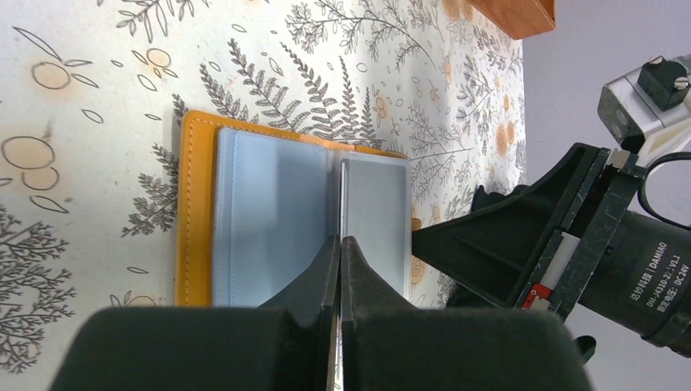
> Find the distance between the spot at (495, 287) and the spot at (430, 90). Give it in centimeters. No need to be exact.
17 centimeters.
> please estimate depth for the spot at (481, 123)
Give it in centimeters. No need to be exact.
37 centimeters.
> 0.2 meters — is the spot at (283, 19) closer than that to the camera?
Yes.
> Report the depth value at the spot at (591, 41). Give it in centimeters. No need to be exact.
48 centimeters.
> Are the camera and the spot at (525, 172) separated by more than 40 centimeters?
Yes.
